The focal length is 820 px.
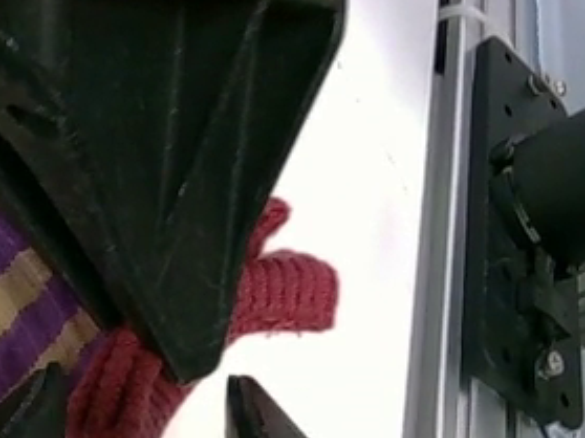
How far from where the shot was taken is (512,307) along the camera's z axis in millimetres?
348

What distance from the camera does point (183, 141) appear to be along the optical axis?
13.2cm

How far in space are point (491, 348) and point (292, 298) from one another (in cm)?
15.9

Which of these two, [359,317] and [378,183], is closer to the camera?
[359,317]

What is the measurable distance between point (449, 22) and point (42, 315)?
1.078 feet

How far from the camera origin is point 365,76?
14.33 inches

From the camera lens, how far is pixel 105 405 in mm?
149

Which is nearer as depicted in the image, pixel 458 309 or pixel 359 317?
pixel 359 317

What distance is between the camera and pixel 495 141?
398 millimetres

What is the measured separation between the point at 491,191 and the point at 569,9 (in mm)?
250

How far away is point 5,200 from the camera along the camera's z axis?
5.47 inches

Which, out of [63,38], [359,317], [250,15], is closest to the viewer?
[63,38]

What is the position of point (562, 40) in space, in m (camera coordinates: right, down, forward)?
(0.162, -0.107, 0.538)

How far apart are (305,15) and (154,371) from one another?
0.070 metres

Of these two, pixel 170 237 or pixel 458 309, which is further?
pixel 458 309

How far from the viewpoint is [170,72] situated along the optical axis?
12.5cm

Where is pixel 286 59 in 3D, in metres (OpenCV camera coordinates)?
(-0.002, -0.027, 0.145)

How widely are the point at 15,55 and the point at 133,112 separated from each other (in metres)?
0.029

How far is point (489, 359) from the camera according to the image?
1.051 feet

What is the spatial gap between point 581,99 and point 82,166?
45.7 centimetres

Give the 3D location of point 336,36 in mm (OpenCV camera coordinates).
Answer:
(7, -31, 148)

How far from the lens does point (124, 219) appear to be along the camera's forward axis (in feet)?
0.411

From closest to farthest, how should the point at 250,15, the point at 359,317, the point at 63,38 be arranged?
1. the point at 63,38
2. the point at 250,15
3. the point at 359,317
